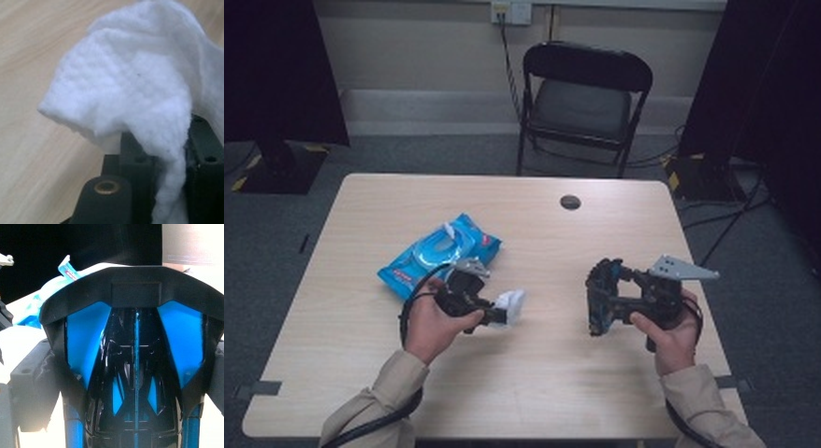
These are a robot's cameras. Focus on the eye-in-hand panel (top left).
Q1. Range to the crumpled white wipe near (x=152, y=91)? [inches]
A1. 3.5 inches.

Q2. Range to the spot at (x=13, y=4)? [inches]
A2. 7.6 inches.

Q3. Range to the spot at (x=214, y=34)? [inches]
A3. 9.3 inches.

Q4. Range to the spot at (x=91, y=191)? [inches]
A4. 2.7 inches.

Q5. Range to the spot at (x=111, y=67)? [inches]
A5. 3.7 inches.

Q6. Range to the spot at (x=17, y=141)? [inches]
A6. 6.1 inches.

